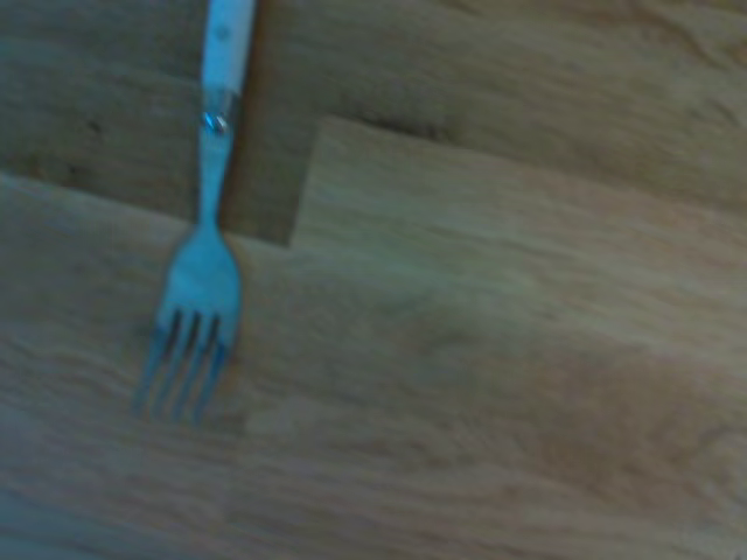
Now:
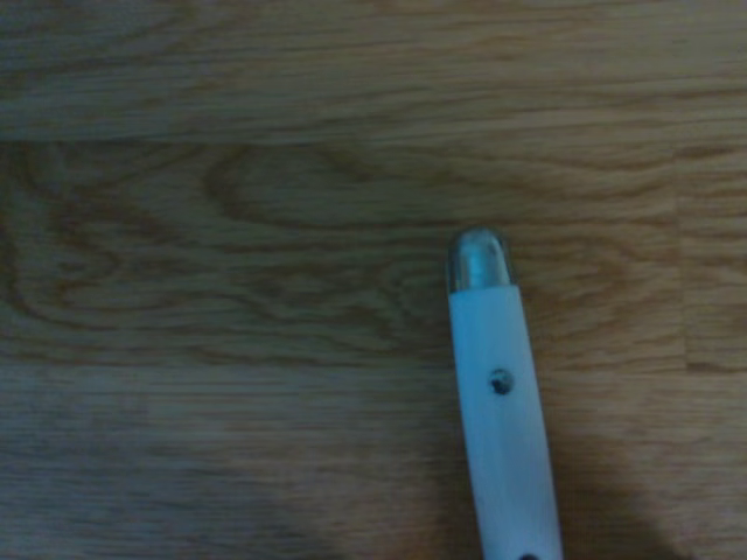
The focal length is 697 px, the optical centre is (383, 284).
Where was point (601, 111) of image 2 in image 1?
out of view
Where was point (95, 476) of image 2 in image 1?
out of view
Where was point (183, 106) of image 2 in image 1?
out of view
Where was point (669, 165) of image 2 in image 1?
out of view
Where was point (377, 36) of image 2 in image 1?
out of view
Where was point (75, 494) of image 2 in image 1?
out of view
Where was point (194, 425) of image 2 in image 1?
out of view
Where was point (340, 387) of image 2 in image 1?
out of view
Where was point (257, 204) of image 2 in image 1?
out of view
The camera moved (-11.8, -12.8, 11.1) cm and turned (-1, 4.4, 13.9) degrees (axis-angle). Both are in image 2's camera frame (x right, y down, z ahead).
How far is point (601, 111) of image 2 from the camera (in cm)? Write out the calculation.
Same point in image 1: out of view, so can't triangulate
Depth: about 16.8 cm
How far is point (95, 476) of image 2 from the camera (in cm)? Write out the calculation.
Same point in image 1: out of view, so can't triangulate
Depth: about 15.3 cm
